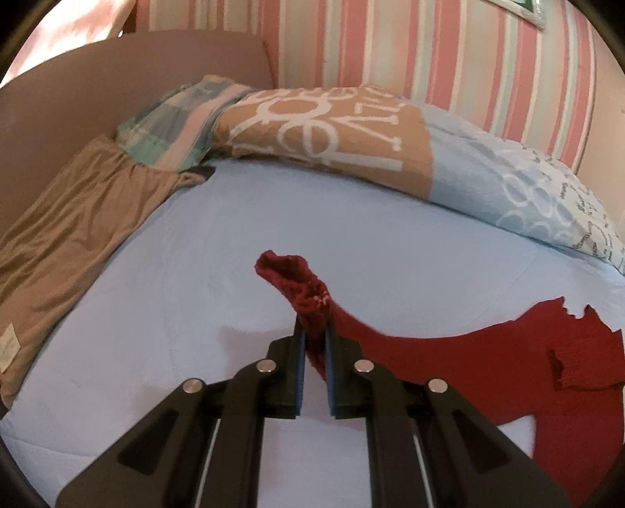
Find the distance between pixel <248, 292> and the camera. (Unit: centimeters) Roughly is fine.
30
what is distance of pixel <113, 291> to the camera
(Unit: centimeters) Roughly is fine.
27
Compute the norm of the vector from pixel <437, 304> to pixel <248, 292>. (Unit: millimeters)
255
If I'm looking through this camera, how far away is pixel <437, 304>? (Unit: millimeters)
296
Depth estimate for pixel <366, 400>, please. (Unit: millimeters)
64
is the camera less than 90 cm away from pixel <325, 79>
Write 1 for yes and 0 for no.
0
